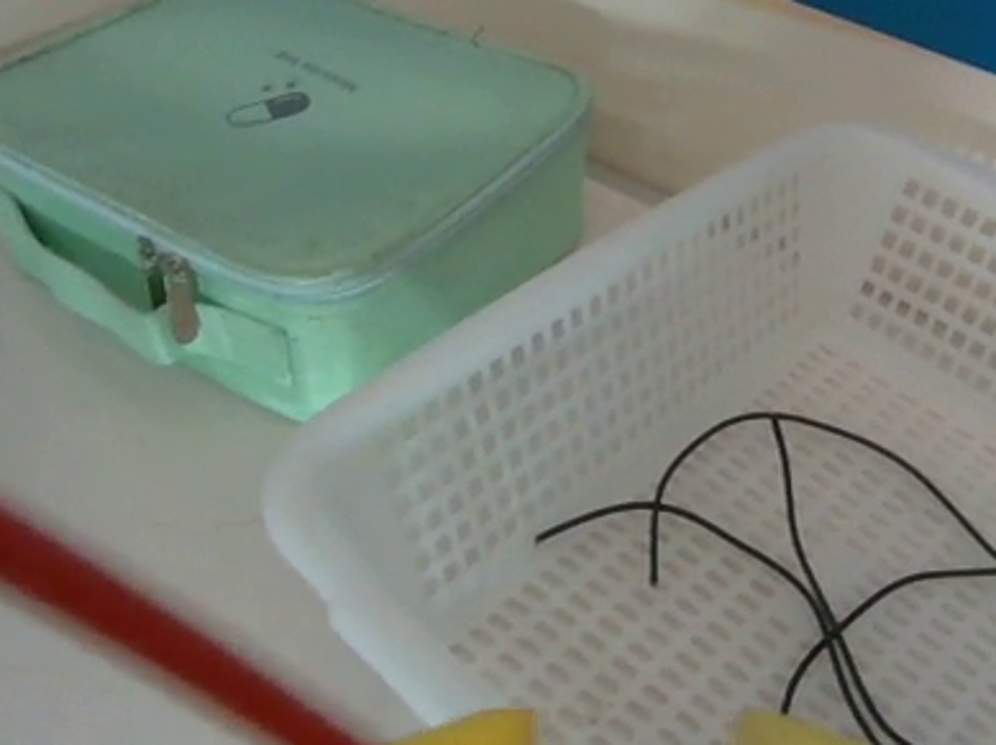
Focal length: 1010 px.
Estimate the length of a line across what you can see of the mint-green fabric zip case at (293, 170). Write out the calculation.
True size: about 25.6 cm
Edge pixels: (52, 291), (522, 56)
Size in pixels = sqrt((522 - 52)^2 + (291 - 56)^2) = 525 px
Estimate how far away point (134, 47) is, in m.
0.51
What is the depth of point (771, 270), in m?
0.48
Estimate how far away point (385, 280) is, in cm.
41.2
